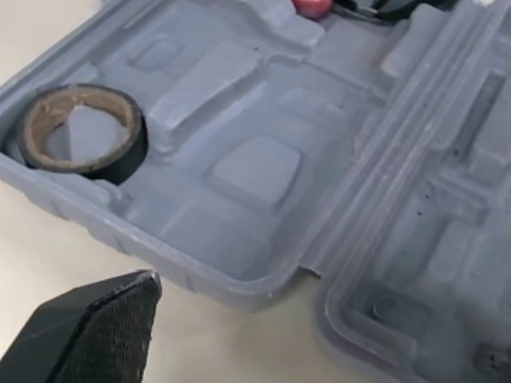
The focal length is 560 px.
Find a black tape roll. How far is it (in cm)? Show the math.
Position in the image: (50, 108)
Endpoints: (21, 118), (147, 141)
Span in pixels = sqrt((147 - 21)^2 + (141 - 118)^2) = 128 px
Real span: about 4.5 cm
Depth = focal length * real span / span in pixels = 560 * 4.5 / 128 = 19.7 cm
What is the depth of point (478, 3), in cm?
24.5
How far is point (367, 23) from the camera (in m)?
0.255
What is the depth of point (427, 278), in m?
0.182
